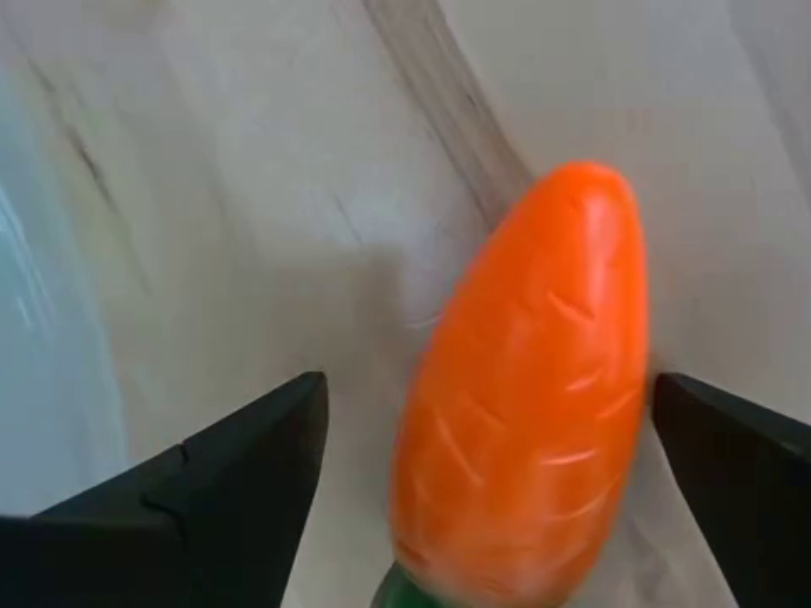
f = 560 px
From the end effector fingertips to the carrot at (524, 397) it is 22 millimeters.
